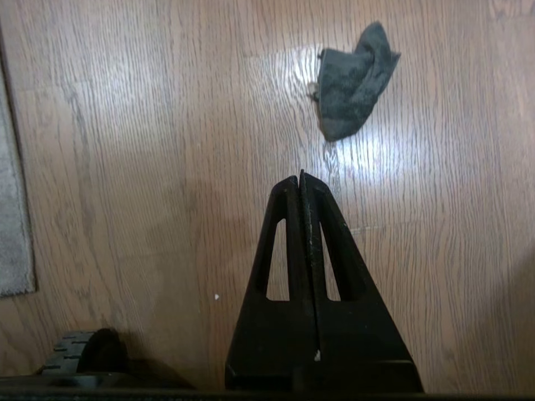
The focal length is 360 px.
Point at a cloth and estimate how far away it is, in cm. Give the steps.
Pixel: (353, 83)
Edge pixels: (337, 50), (371, 113)
Apparent size = √((371 − 337)² + (113 − 50)²) = 72 px
True size ≈ 10.4 cm
Depth = focal length × true size ÷ apparent size = 360 × 10.4 ÷ 72 = 52.0 cm
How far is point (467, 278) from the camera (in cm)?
57.6
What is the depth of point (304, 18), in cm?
56.1
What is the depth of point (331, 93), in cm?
51.9
